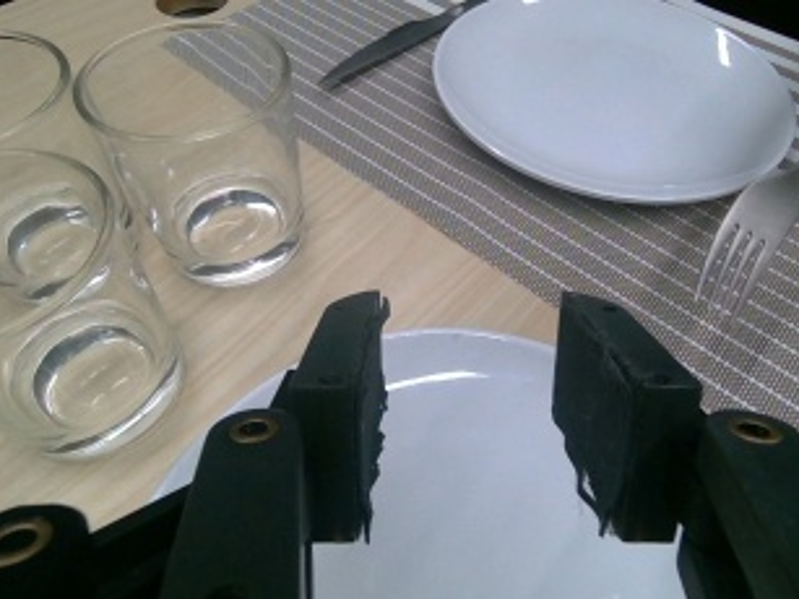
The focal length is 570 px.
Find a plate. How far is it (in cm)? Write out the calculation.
Pixel: (612, 95)
Endpoints: (441, 101), (789, 101)
Size in the image = 789 − 441 = 348 px
Actual size ≈ 19.6 cm
Distance from the camera = focal length × actual size / size in the image = 570 × 19.6 / 348 = 32.1 cm
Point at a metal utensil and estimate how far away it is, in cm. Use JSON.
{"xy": [417, 32], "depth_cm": 36.6}
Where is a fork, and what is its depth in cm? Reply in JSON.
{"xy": [766, 209], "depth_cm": 22.3}
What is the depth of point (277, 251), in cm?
24.6
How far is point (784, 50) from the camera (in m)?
0.38
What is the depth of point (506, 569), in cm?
18.3
